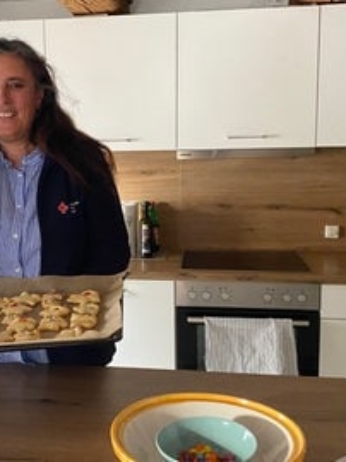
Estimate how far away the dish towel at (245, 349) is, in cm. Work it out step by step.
Edges: (204, 344), (296, 347)
Real size ≈ 35.2 cm
Size in the image = sqrt((296 - 204)^2 + (347 - 344)^2) = 92 px
Focal length ≈ 610 px
Depth = focal length * real size / size in the image = 610 * 35.2 / 92 = 233.4 cm
